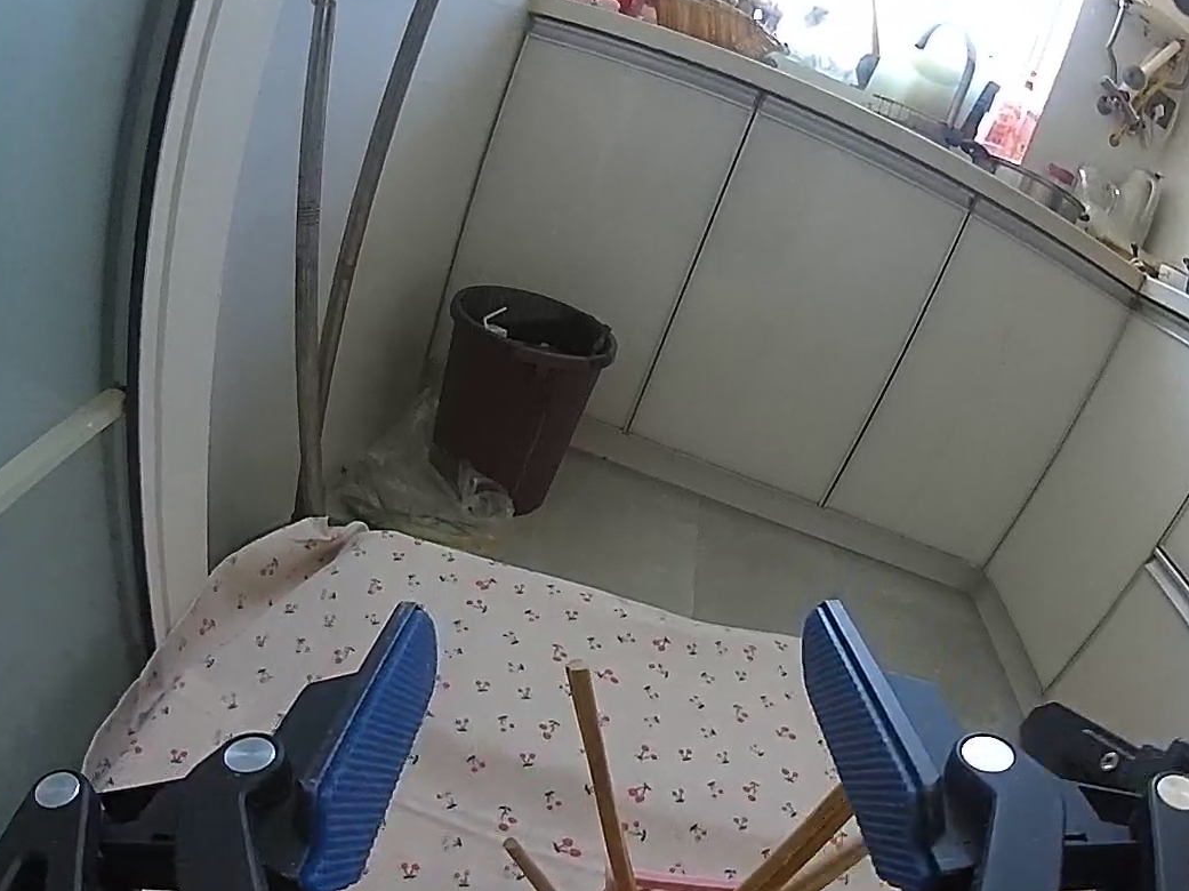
**Question:** How far does the camera sit from the dark bin seen at <524, 358>? [centimetres]
**Answer:** Roughly 95.5 centimeters.

**Question:** From this photo, how wide is the dark bin seen at <524, 358>? [centimetres]
**Answer:** Roughly 21.4 centimeters.

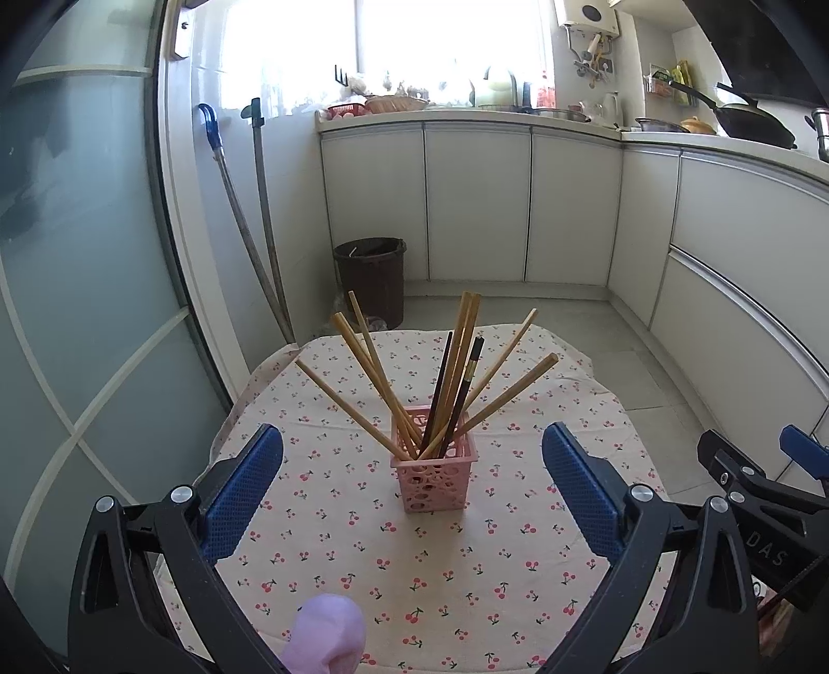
**Question:** How far does the camera sit from the dark waste bin seen at <369, 265>? [centimetres]
**Answer:** Roughly 100.7 centimeters.

**Question:** From this photo, how wide is the dark waste bin seen at <369, 265>? [centimetres]
**Answer:** Roughly 21.4 centimeters.

